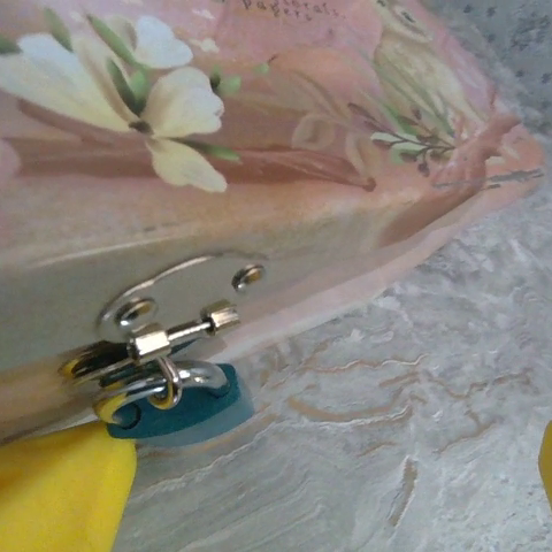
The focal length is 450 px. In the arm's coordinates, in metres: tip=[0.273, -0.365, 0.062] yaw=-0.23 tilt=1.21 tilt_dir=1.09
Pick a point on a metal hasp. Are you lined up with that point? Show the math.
Metal hasp: pixel (153, 338)
Going straight down, the gripper lands at: (245, 492)
Error right in the picture ≈ -0.043 m
Error up in the picture ≈ 0.001 m
Picture right, in the arm's axes = (cos(yaw), sin(yaw)) = (cos(-0.23), sin(-0.23)) = (0.974, -0.228)
Picture up, in the arm's axes = (-sin(yaw), cos(yaw)) = (0.228, 0.974)
Move = error right · picture right + error up · picture up = -0.043 · (0.974, -0.228) + 0.001 · (0.228, 0.974) = (-0.042, 0.011) m
New position = tip + move = (0.273, -0.365) + (-0.042, 0.011) = (0.231, -0.354) m
Length of the move = √((-0.042)² + 0.011²) = 0.043 m
Lined up (within 0.02 m)? 0.043 ≥ 0.02, so no
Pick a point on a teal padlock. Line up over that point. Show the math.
Teal padlock: pixel (181, 412)
Going straight down, the gripper lands at: (245, 492)
Error right in the picture ≈ -0.031 m
Error up in the picture ≈ 0.001 m
Picture right, in the arm's axes = (cos(yaw), sin(yaw)) = (cos(-0.23), sin(-0.23)) = (0.974, -0.228)
Picture up, in the arm's axes = (-sin(yaw), cos(yaw)) = (0.228, 0.974)
Move = error right · picture right + error up · picture up = -0.031 · (0.974, -0.228) + 0.001 · (0.228, 0.974) = (-0.030, 0.008) m
New position = tip + move = (0.273, -0.365) + (-0.030, 0.008) = (0.243, -0.357) m
Length of the move = √((-0.030)² + 0.008²) = 0.031 m
Lined up before moving (within 0.02 m)? 0.031 ≥ 0.02, so no
